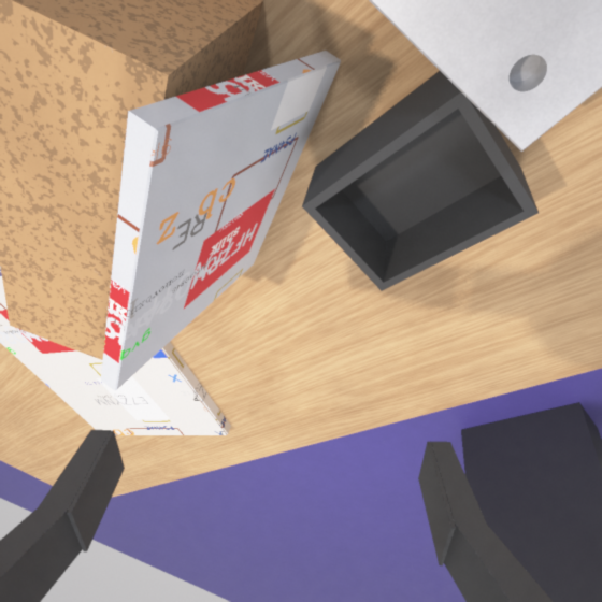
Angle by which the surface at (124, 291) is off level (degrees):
16 degrees
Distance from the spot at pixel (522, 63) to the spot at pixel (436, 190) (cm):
9 cm
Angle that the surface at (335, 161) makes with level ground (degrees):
90 degrees
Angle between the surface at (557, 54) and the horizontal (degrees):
0 degrees
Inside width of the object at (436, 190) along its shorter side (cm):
5 cm
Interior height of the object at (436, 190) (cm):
3 cm
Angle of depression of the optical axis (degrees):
45 degrees
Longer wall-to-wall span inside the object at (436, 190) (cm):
6 cm
